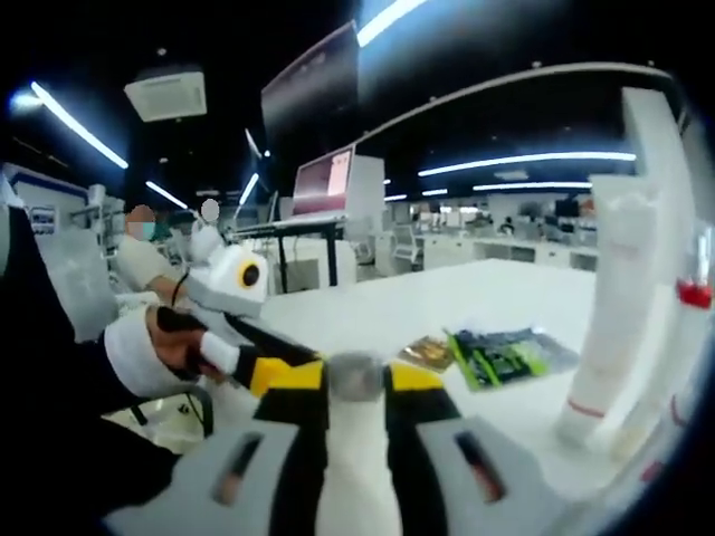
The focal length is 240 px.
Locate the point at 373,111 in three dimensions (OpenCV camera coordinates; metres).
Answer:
(0.263, -2.339, 3.012)

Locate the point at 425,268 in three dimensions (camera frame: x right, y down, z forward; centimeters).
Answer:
(93.7, 5.3, 311.0)

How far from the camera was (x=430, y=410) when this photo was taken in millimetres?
68

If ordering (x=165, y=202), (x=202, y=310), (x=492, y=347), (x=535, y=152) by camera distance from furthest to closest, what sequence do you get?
(x=165, y=202) > (x=535, y=152) > (x=492, y=347) > (x=202, y=310)

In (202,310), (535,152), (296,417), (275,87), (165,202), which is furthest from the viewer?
(165,202)

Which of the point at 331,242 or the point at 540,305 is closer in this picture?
the point at 540,305

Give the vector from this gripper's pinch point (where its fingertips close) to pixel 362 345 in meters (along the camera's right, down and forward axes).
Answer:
(-0.003, 0.054, 0.175)

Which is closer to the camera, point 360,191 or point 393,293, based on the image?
point 393,293

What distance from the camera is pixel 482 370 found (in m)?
0.212

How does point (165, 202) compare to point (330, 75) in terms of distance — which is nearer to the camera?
point (330, 75)

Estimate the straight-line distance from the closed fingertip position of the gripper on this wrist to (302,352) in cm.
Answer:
10.6

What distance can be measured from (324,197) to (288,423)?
774 mm

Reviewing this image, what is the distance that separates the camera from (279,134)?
2.818ft

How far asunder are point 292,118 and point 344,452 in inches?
39.21

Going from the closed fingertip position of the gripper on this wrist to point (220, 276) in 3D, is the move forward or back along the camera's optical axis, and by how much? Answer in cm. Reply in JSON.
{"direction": "forward", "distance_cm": 5.8}

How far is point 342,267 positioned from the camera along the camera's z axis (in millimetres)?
2188

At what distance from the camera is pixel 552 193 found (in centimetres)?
355.3

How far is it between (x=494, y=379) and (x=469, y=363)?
0.041 meters

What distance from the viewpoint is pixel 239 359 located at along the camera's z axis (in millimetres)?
138

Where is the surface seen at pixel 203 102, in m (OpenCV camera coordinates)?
(-1.758, -1.875, 1.773)

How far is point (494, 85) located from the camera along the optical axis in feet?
5.790

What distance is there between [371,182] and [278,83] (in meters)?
4.306

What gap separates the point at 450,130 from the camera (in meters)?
3.343

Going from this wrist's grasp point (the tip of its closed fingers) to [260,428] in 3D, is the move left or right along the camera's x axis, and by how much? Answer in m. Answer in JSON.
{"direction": "left", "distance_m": 0.041}

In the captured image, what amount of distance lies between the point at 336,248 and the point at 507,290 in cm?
178.8

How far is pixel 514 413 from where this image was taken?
13.9 centimetres

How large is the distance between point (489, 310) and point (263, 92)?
1.219 meters
